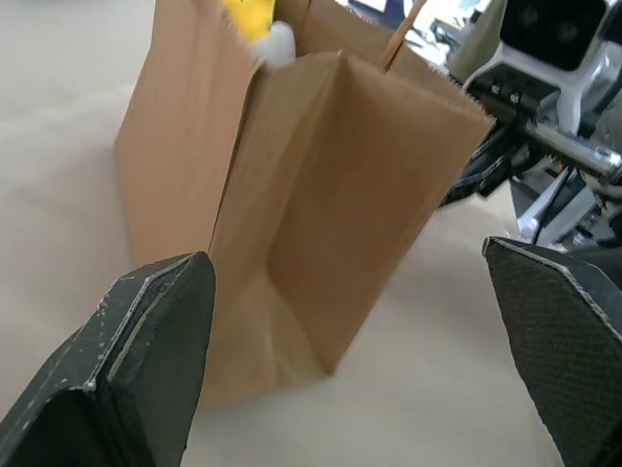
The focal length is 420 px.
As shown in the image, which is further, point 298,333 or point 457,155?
point 298,333

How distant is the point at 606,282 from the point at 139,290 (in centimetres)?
8.0

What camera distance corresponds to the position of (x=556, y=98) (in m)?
0.192

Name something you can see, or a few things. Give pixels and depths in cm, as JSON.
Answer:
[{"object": "plush toy", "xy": [252, 9], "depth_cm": 17.6}]

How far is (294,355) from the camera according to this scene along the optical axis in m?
0.209

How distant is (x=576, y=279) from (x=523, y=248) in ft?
0.046

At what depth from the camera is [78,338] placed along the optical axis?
2.37 inches

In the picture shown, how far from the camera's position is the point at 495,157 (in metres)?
0.204

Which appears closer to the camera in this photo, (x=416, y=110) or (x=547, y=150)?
(x=416, y=110)

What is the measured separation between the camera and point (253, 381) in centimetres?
19.0

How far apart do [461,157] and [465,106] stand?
0.065ft

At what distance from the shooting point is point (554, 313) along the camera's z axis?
74mm

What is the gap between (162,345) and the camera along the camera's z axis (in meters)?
0.065

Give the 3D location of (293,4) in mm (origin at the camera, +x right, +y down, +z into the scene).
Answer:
(-8, -110, 198)

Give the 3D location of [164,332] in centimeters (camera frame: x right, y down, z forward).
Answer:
(-2.3, 1.6, 6.5)

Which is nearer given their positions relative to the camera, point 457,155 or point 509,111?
point 457,155

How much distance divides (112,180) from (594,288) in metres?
0.261

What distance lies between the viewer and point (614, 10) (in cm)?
16.6
